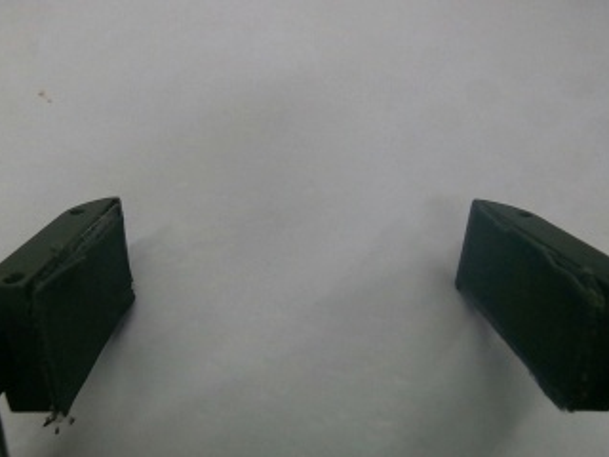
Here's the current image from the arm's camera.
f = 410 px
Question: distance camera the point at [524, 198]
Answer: 12.0 cm

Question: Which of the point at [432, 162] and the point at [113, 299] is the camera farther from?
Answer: the point at [432, 162]

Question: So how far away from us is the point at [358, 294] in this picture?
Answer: 10.3 cm

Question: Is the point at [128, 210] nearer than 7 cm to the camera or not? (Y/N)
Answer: N

